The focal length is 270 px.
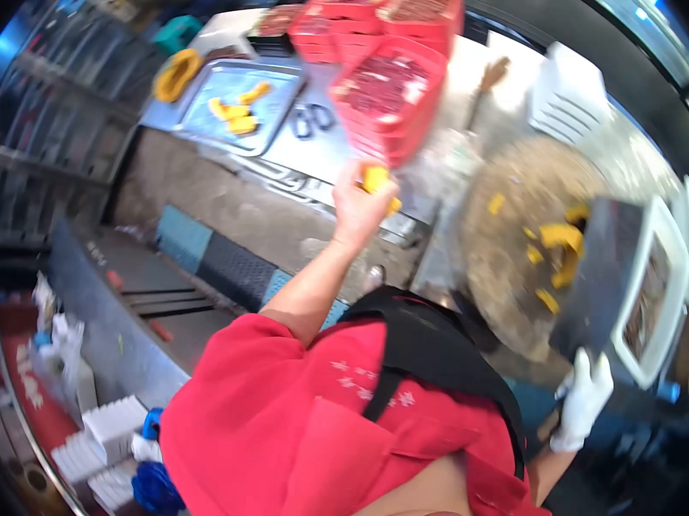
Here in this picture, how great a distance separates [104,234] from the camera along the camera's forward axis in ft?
4.733

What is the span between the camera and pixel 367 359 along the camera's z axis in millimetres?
221

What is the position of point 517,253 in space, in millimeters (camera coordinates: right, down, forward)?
(280, -7, 363)

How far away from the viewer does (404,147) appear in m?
0.415

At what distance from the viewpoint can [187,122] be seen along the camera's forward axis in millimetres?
577

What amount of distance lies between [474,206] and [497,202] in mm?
42

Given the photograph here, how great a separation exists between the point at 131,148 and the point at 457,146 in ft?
7.082

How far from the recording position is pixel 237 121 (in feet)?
1.713

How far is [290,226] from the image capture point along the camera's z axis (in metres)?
1.320

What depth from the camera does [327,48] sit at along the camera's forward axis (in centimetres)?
45.6

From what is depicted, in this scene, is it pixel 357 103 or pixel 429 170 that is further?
pixel 429 170

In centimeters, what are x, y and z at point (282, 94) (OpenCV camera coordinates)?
(-14.6, -38.3, 52.5)

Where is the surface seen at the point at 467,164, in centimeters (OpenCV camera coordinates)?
(22.7, -17.2, 42.9)

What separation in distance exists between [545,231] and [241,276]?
1362mm

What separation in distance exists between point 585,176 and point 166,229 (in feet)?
6.535

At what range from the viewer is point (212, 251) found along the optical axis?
56.34 inches

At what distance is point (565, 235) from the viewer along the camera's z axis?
307mm

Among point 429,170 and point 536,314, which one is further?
point 429,170

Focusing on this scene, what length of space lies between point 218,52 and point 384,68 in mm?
608

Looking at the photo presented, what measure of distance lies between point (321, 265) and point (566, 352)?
0.384 m
